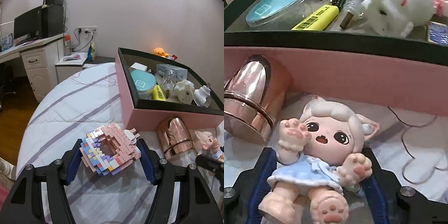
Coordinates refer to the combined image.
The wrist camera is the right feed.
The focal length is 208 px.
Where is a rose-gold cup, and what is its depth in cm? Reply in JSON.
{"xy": [249, 100], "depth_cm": 13.2}
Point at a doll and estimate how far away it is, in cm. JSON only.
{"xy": [319, 160], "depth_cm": 9.7}
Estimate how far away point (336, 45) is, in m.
0.120
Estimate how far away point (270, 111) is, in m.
0.139
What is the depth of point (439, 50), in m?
0.094
